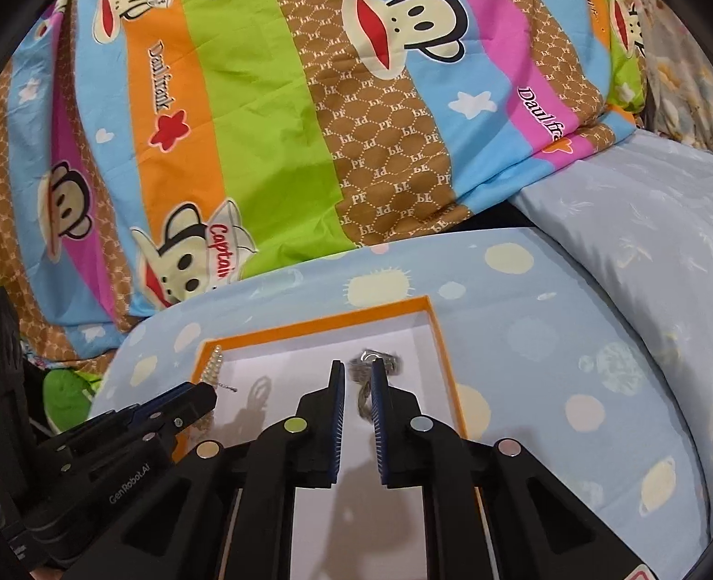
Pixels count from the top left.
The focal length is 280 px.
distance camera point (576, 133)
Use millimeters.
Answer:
295 mm
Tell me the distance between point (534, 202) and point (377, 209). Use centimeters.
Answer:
18.1 cm
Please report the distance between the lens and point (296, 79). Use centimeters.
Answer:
30.0 cm
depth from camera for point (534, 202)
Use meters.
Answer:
0.259 m
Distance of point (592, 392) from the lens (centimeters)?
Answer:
13.5 cm
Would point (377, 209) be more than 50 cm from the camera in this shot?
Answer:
no
